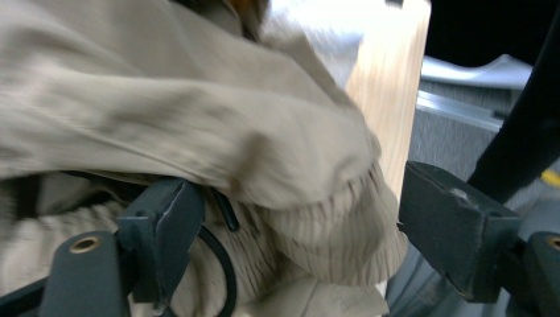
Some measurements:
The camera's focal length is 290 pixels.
Q: Please report the distance between the lens and the spot at pixel (490, 230). In centimeters, please. Reply in plain English.
A: About 6.5 cm from the camera.
Q: From where this photo was taken, how far away is the spot at pixel (410, 128)? In centimeters, please. Reply in plain English.
A: Estimated at 23.6 cm.
Q: the camera and the spot at pixel (509, 130) less than 80 cm apart?
A: Yes
Q: What's the length of the vector from the spot at pixel (517, 138) to the spot at pixel (485, 251)? In centimeters, please. Reply in plain English.
A: That's roughly 32.6 cm.
Q: Need depth of the spot at pixel (485, 251) from the camera. In centimeters, please. Reply in plain English.
A: 6.6 cm or so.
